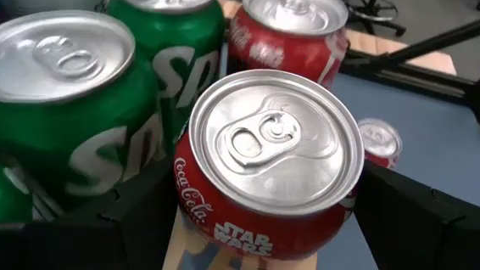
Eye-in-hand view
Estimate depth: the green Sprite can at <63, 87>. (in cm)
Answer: 9.3 centimetres.
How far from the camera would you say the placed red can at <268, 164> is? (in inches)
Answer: 3.2 inches.
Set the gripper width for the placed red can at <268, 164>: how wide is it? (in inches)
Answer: 2.2 inches.
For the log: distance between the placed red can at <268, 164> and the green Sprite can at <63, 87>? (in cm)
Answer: 7.4 centimetres.
